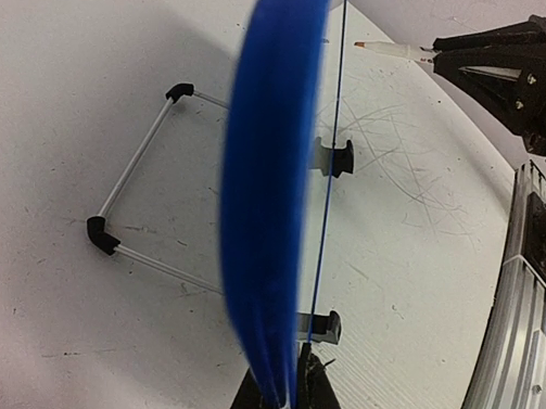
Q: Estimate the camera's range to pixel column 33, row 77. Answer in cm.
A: 23.8 centimetres
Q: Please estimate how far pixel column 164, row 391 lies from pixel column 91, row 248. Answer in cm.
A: 9.3 centimetres
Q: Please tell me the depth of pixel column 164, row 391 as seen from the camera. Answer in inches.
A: 7.1 inches
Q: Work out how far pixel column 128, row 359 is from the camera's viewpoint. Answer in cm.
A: 18.2 centimetres
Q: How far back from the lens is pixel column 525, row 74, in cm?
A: 17.8 centimetres
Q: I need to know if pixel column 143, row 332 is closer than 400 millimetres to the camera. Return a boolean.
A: True
